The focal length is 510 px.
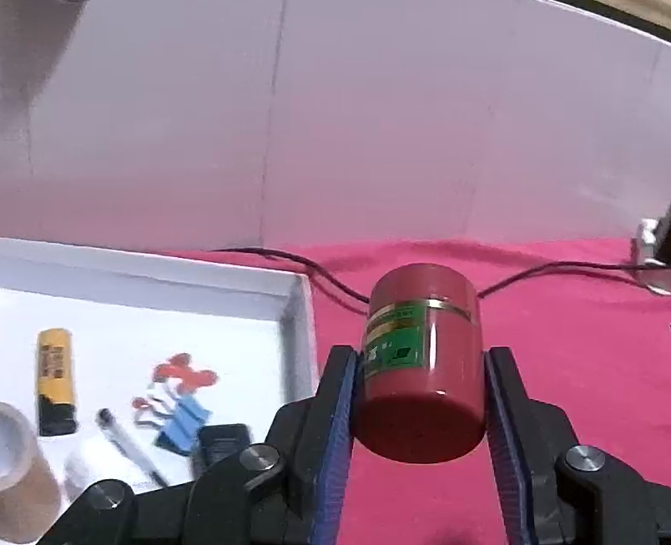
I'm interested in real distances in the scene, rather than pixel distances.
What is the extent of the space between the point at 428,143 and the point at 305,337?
0.22 metres

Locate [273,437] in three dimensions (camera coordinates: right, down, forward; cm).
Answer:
(-1.2, 3.0, 9.1)

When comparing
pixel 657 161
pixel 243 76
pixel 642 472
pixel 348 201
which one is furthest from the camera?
pixel 657 161

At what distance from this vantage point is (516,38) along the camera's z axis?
0.39m

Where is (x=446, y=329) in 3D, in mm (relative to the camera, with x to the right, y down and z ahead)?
(24, 12, 107)

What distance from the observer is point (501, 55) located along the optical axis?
397 mm

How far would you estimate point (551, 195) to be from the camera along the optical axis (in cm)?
49.4

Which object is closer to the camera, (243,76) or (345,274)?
(243,76)

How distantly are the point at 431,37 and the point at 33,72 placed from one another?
311 millimetres

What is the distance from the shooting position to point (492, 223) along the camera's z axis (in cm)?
49.3

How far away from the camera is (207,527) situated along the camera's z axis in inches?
2.65

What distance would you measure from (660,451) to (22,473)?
36.9cm

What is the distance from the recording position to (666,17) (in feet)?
1.48

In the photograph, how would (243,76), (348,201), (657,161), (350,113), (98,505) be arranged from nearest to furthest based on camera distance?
(98,505)
(243,76)
(350,113)
(348,201)
(657,161)

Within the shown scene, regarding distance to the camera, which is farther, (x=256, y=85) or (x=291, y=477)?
(x=256, y=85)

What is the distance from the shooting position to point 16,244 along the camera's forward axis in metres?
0.32

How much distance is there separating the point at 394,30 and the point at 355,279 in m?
0.20

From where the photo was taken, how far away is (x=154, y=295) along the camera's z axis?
0.35 metres

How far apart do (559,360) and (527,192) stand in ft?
0.64

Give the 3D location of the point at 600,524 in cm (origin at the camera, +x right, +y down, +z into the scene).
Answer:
(3.6, 3.7, 6.0)

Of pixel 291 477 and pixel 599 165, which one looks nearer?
pixel 291 477

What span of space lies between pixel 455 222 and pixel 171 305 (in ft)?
0.90

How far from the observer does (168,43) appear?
0.33 metres
